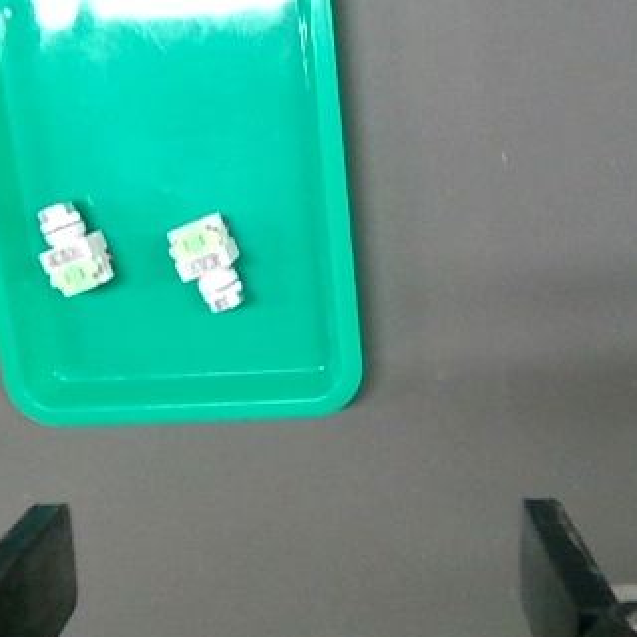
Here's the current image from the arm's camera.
[request] Robot, how far up or down in your own frame do you need to shift to line up with the green tray seen at (140, 74)? Give it in inches. Answer in a sentence.
[reply] The TCP, moving up or down in the tool frame to center on the green tray seen at (140, 74), needs to go 6.2 in up.
[request] Work out how far left or right the green tray seen at (140, 74) is from the claw. Give it in inches. Answer in a sentence.
[reply] The TCP must translate sideways to align with the green tray seen at (140, 74), by 5.2 in left.
[request] If the gripper moves 20 in in the direction it points, is it still short of the green tray seen at (140, 74), or not? True or false?
[reply] false
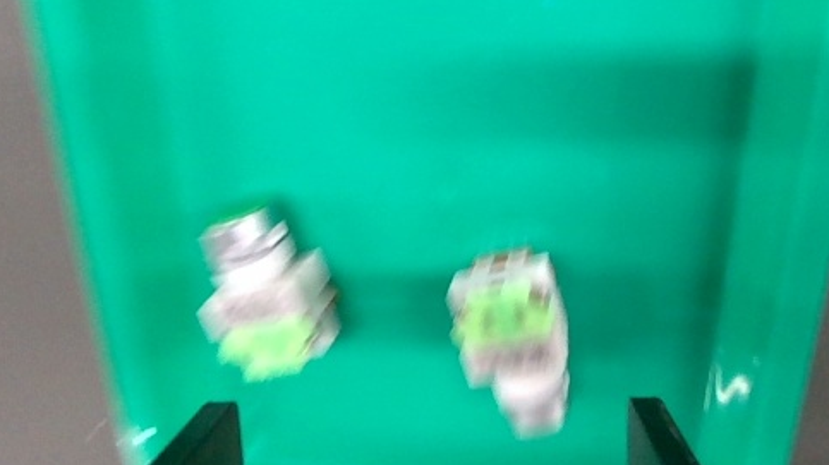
[request] Robot, how far up or down in your own frame do you need to shift to line up with the green tray seen at (457, 14)? Give it in inches. Answer in a sentence.
[reply] The TCP, moving up or down in the tool frame to center on the green tray seen at (457, 14), needs to go 4.6 in up.
[request] Work out how far left or right the green tray seen at (457, 14) is from the claw. Give it in inches. Answer in a sentence.
[reply] The TCP must translate sideways to align with the green tray seen at (457, 14), by 0.1 in right.
[request] If the gripper moves 1 in in the direction it points, is it still short of the green tray seen at (457, 14), or not? True or false?
[reply] true
